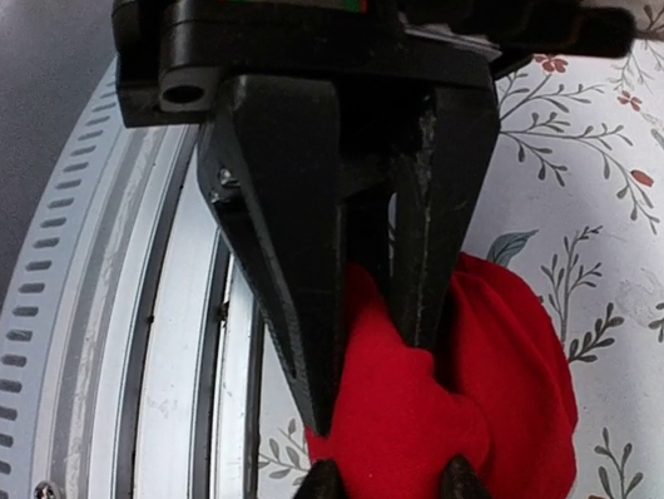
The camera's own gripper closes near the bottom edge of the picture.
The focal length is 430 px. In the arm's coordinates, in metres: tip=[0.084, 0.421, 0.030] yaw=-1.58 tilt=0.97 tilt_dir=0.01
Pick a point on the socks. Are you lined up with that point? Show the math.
Socks: at (520, 384)
Going straight down, the gripper lands at: (392, 475)
Gap right in the image ≈ 0.034 m
Gap up in the image ≈ 0.020 m
Image right, in the arm's axes = (cos(yaw), sin(yaw)) = (cos(-1.58), sin(-1.58)) = (-0.009, -1.000)
Image up, in the arm's axes = (-sin(yaw), cos(yaw)) = (1.000, -0.009)
Move = gap right × image right + gap up × image up = 0.034 × (-0.009, -1.000) + 0.020 × (1.000, -0.009) = (0.020, -0.034) m
Target = tip + move = (0.084, 0.421) + (0.020, -0.034) = (0.104, 0.387) m
Distance to move = √(0.020² + (-0.034)²) = 0.039 m
Lined up (within 0.02 m)? 0.039 ≥ 0.02, so no
